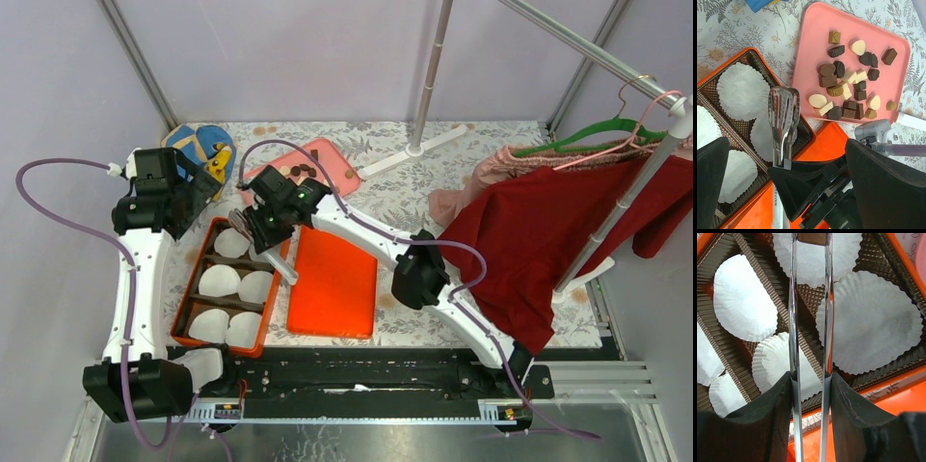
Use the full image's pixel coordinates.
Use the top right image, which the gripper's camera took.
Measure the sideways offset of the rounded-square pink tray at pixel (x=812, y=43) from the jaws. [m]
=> Right by 0.043 meters.
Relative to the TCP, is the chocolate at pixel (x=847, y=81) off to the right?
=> Yes.
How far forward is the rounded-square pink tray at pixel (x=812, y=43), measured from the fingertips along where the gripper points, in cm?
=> About 28.7 centimeters.
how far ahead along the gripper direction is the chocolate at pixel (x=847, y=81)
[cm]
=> About 24.8 centimeters.
